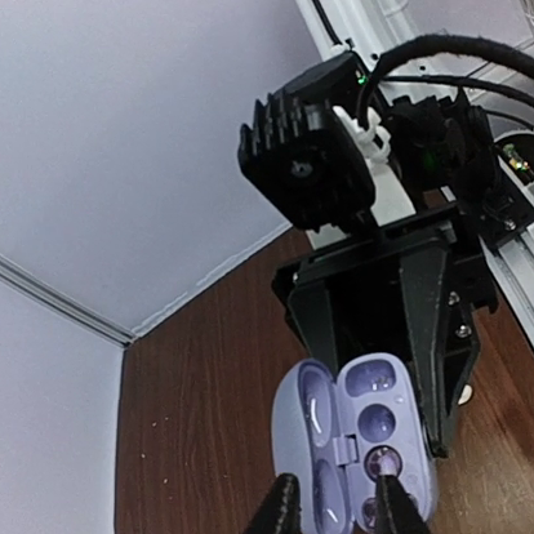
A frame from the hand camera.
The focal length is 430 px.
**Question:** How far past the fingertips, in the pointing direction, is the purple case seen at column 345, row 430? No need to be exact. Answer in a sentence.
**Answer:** The purple case seen at column 345, row 430 lies ahead of the gripper tips, along the gripper axis, by 4 centimetres.

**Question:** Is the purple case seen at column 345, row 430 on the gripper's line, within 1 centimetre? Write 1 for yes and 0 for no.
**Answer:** 0

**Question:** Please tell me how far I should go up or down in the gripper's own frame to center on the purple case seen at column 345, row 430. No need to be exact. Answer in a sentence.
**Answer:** The gripper's vertical error to the purple case seen at column 345, row 430, expressed in its own frame, is 2 centimetres down.

